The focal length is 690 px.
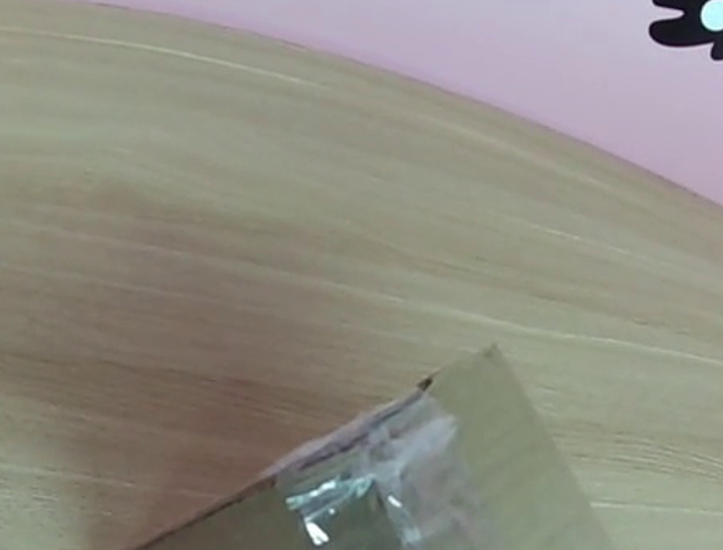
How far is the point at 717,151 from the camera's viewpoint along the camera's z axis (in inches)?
23.44

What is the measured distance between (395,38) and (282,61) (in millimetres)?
90

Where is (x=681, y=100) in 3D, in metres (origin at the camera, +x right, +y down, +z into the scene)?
(0.281, -0.163, 0.547)

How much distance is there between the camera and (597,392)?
1.456 feet

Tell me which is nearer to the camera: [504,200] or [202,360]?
[202,360]

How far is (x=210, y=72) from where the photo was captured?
44.9cm

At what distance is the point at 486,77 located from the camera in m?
0.538

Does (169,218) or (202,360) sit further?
(169,218)

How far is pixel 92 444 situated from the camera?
11.70 inches

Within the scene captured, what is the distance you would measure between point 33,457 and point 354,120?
0.309 m

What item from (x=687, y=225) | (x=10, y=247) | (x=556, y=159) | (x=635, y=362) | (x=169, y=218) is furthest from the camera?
(x=687, y=225)

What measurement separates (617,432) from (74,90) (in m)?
0.421

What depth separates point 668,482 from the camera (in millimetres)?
433

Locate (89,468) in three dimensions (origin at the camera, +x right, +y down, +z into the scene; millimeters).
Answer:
(-126, 86, 291)

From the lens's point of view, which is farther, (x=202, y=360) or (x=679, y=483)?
(x=679, y=483)

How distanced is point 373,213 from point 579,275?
167 millimetres

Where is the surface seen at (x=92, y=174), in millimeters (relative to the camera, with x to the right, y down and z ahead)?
(-154, -61, 372)

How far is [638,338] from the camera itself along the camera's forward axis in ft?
1.608

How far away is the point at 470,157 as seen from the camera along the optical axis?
507mm

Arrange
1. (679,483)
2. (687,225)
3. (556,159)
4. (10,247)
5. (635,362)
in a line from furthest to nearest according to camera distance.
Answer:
(687,225), (556,159), (635,362), (679,483), (10,247)

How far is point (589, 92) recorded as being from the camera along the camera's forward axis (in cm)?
54.8

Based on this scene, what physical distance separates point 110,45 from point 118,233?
0.517 ft

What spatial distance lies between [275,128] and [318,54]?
0.308 feet
